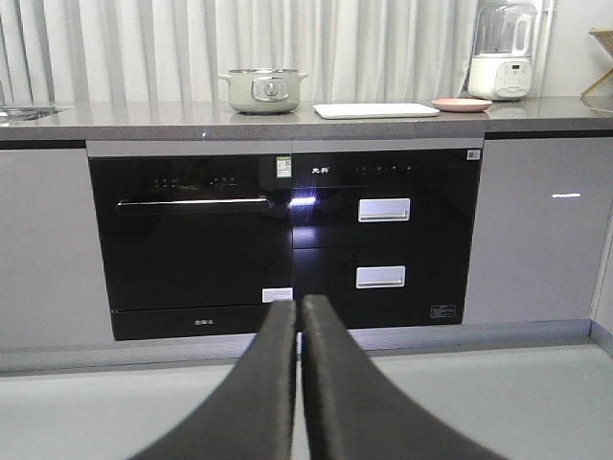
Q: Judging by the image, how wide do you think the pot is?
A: Around 0.13 meters
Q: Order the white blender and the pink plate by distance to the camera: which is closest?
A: The pink plate
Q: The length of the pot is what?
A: Around 0.23 meters
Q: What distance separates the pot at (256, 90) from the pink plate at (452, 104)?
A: Around 0.64 meters
